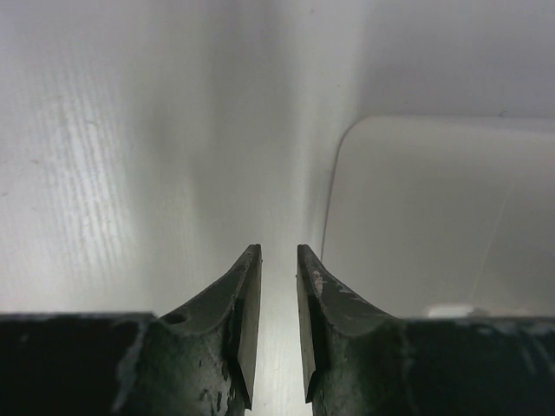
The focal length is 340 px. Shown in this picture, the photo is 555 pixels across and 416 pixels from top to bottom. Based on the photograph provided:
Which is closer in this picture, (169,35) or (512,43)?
(169,35)

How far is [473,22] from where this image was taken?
241 millimetres

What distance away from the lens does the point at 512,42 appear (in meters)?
0.260

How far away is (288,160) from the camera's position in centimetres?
22.5

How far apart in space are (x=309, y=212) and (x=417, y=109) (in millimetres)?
111

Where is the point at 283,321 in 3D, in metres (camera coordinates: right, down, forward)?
(0.000, 0.093, 0.273)

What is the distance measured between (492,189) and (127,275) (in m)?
0.202

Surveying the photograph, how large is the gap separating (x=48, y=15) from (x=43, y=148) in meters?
0.063

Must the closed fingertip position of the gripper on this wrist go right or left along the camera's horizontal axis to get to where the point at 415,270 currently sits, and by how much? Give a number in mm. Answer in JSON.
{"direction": "right", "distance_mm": 66}

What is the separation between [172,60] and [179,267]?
126 mm

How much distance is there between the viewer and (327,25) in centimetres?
20.3

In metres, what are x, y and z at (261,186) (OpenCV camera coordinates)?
(-0.014, -0.014, 0.224)

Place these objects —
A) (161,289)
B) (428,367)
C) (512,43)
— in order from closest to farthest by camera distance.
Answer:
(428,367)
(161,289)
(512,43)

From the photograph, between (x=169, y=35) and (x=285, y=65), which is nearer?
(x=169, y=35)

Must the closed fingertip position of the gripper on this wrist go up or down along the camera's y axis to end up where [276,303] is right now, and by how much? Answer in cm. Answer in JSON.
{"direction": "down", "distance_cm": 5.6}

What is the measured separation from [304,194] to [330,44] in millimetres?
98

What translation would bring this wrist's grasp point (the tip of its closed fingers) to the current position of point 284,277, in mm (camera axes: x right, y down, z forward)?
(3, 34, 108)

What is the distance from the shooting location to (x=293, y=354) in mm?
290

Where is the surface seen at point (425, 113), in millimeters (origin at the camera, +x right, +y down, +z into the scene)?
(107, -70, 253)

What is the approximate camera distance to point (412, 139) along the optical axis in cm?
17.6

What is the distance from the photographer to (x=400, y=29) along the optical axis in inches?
8.73

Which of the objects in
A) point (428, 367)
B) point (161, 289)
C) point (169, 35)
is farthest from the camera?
point (161, 289)

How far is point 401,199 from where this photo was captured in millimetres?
175

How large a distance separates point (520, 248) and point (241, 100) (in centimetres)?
15.7

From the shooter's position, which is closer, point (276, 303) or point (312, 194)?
point (312, 194)

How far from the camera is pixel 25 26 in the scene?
15.3 centimetres

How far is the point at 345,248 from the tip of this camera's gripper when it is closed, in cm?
9.0
